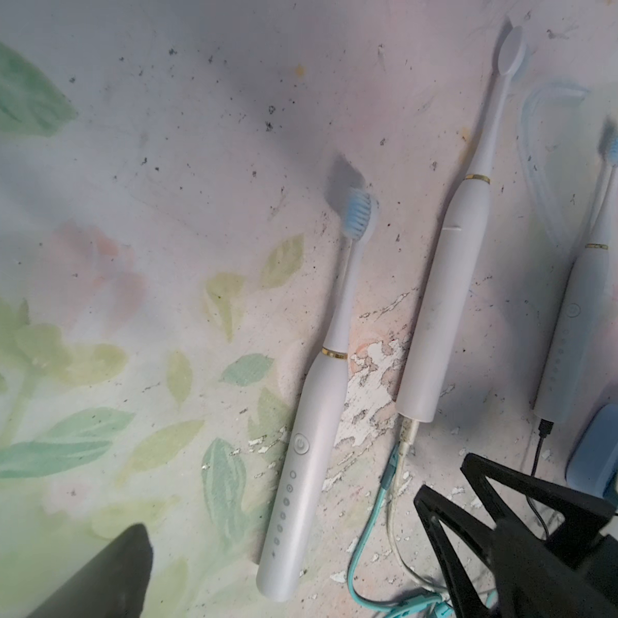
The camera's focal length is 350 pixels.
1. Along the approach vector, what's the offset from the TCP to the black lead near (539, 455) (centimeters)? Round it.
19
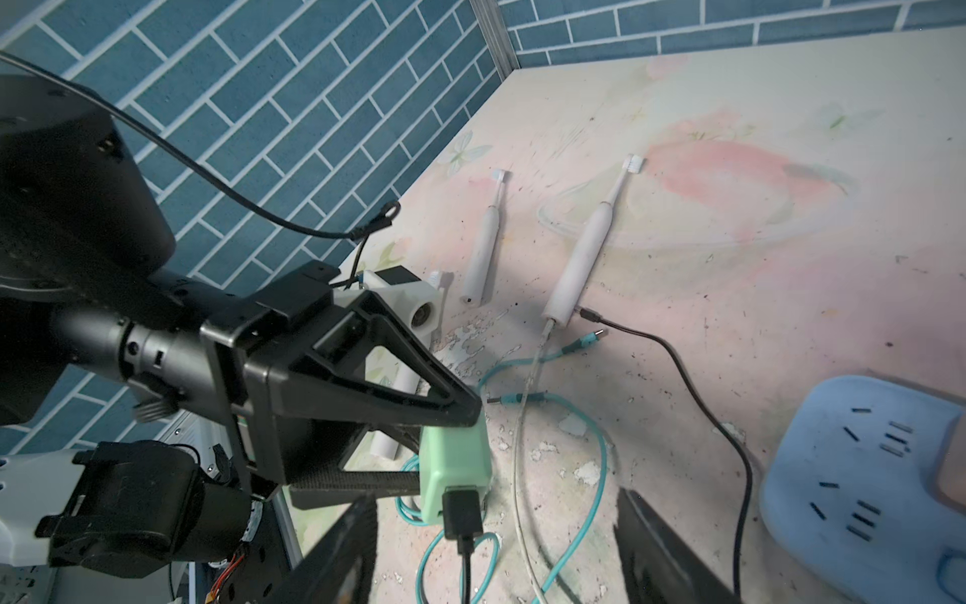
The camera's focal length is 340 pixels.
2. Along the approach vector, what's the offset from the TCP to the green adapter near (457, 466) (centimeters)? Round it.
4
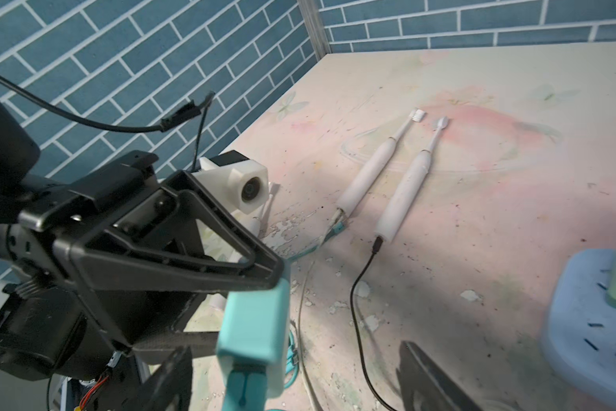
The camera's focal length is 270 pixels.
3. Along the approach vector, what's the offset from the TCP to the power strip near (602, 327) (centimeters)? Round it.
6
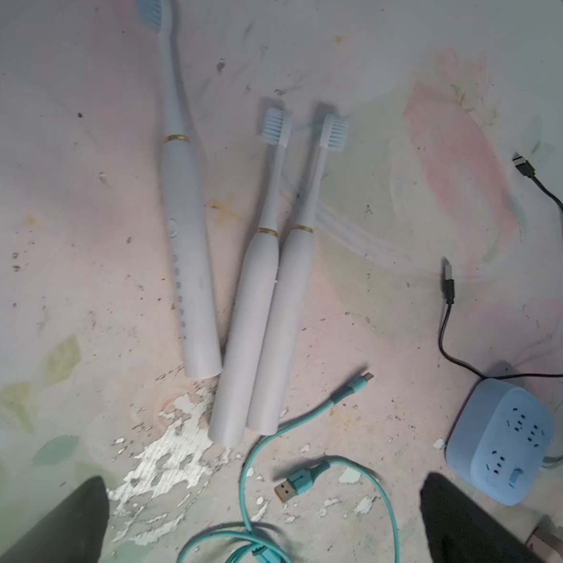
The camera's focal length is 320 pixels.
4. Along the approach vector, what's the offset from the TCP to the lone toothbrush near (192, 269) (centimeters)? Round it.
12
